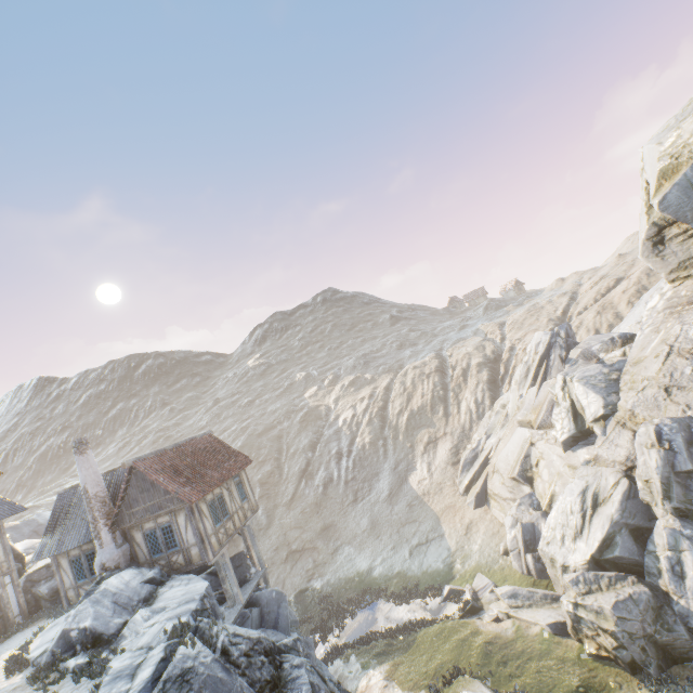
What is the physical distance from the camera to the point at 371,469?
41.3 m

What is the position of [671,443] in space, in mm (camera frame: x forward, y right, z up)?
(15367, 14431, -4298)

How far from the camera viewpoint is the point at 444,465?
36031mm

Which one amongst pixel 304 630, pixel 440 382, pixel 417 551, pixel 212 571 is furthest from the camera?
pixel 440 382

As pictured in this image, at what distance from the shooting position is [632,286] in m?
37.7

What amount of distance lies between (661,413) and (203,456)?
25.2m

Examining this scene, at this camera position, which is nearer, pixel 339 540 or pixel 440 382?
pixel 339 540

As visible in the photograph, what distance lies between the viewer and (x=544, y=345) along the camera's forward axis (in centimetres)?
2991

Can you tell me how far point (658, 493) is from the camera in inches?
603

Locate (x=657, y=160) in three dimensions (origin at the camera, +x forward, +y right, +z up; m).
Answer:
(17.73, 15.93, 9.50)

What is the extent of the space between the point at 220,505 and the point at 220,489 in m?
0.86

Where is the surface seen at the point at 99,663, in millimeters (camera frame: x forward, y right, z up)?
(10828, -7732, -9898)

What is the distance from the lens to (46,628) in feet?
53.2

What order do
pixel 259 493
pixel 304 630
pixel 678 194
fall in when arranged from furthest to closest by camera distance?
1. pixel 259 493
2. pixel 304 630
3. pixel 678 194

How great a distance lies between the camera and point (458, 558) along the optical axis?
82.2 ft

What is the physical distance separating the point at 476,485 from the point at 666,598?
17000mm

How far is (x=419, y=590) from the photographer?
2373 cm

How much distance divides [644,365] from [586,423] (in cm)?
471

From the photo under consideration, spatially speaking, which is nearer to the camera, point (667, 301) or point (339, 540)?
point (667, 301)

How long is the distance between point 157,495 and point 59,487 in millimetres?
70915

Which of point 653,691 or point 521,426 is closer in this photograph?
point 653,691

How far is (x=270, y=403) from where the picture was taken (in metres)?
73.3

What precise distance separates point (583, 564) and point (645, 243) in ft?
59.3
